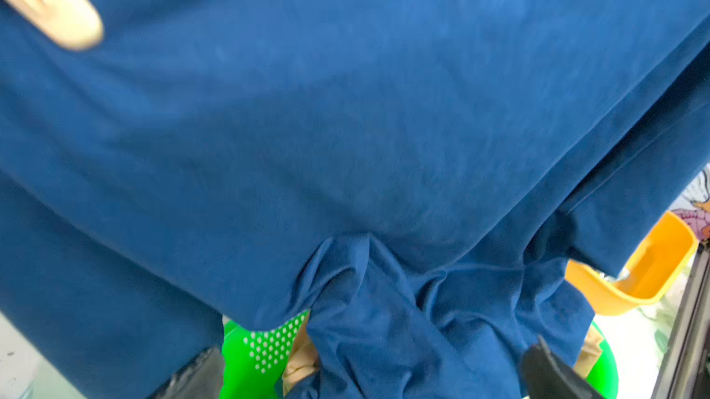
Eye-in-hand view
If something struck the yellow clothespin at x=76, y=27 on its left as seen in the photo, would the yellow clothespin at x=76, y=27 move toward the edge or the middle of the frame?
The middle
Which vertical edge of the picture, left or right, is furthest from the yellow clothespin at x=76, y=27?
Right
